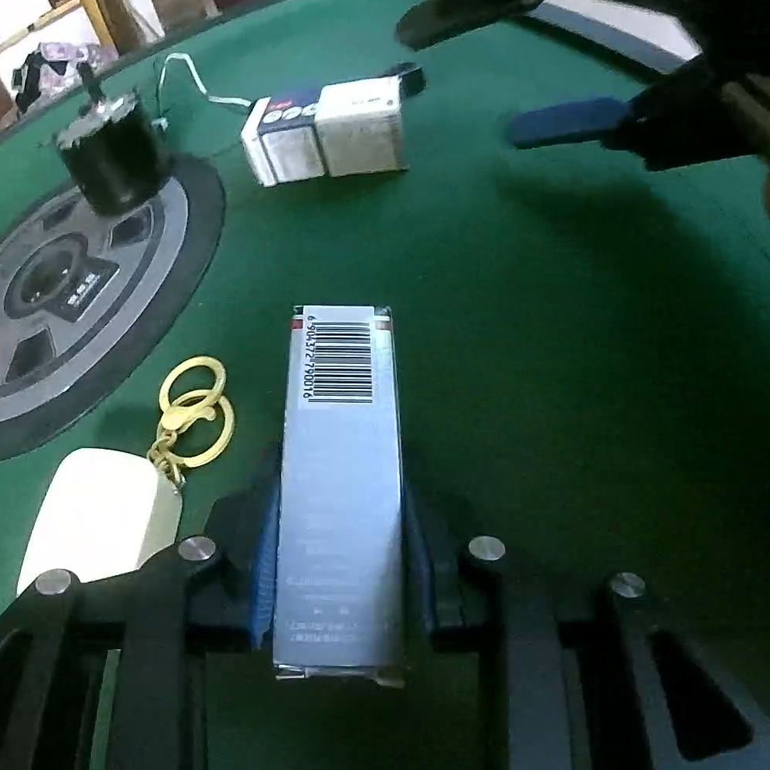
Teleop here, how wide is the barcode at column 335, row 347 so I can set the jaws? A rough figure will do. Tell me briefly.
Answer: 17mm
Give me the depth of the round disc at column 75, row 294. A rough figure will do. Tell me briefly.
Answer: Depth: 222mm.
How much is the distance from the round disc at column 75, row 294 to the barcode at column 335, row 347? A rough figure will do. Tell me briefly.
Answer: Looks like 170mm.
